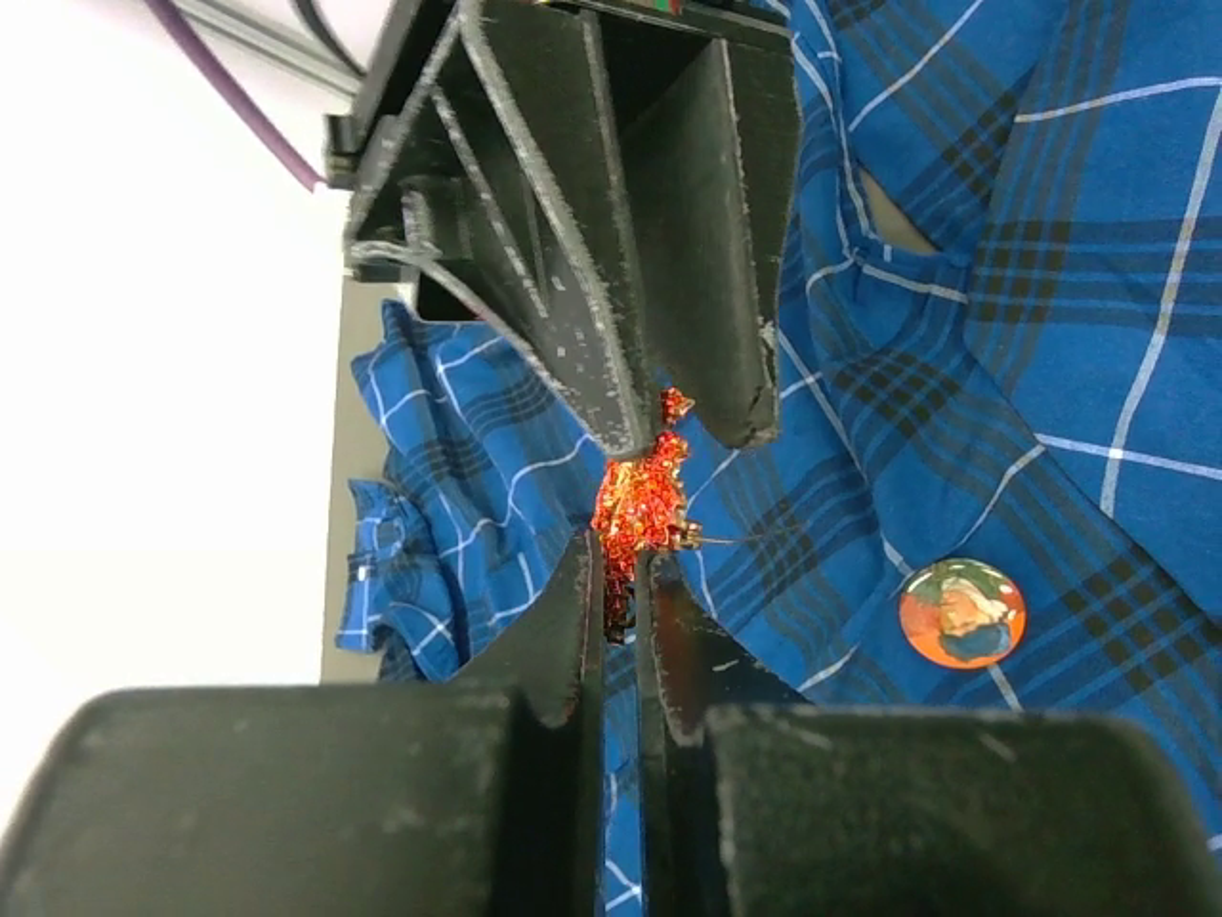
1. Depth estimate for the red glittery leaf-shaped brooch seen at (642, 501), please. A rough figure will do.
5 inches.
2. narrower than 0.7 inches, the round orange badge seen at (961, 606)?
No.
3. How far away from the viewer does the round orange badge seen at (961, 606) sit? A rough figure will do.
11 inches.
